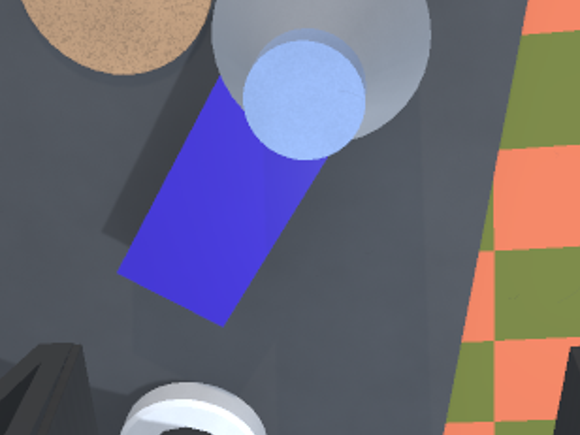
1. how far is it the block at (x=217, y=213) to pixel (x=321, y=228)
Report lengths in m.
0.063m.
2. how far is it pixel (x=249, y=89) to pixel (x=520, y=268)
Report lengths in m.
0.293m.
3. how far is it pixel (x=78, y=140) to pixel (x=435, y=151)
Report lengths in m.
0.185m.
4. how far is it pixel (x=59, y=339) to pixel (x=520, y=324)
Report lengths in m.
0.268m.
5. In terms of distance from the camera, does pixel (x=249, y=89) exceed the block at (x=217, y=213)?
Nope.
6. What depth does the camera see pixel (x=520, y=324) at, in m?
0.480m.
